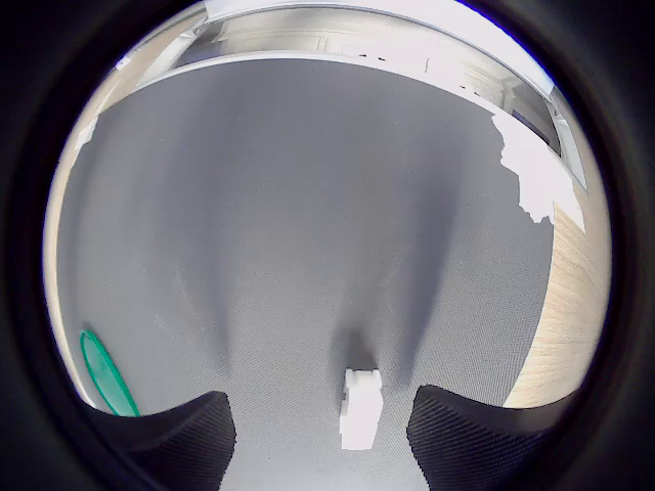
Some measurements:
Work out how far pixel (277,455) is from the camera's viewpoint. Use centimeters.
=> 9.4
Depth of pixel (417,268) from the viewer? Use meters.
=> 0.092
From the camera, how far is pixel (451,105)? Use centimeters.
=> 9.0
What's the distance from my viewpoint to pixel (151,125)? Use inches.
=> 3.8
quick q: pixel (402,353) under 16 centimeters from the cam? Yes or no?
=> Yes
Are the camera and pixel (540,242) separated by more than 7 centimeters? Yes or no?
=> Yes
